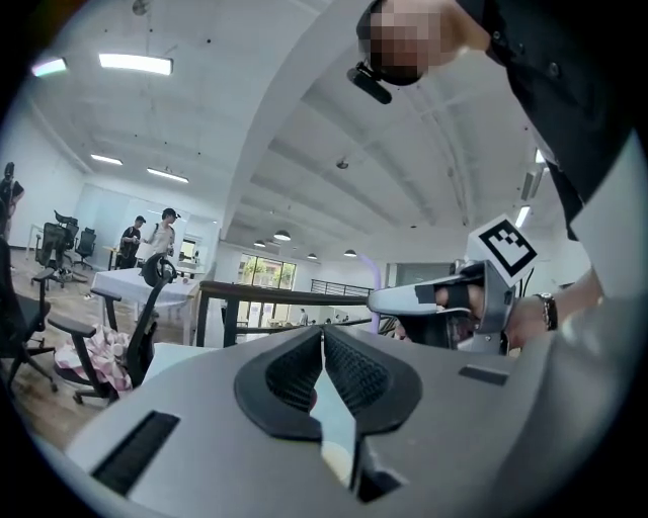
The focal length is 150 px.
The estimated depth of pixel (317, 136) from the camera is 2.492 m.
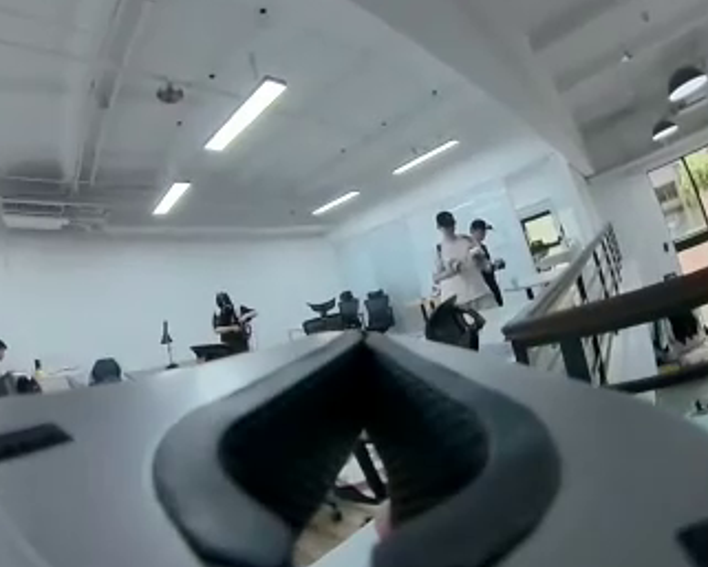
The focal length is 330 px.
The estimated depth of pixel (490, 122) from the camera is 4.814 m.
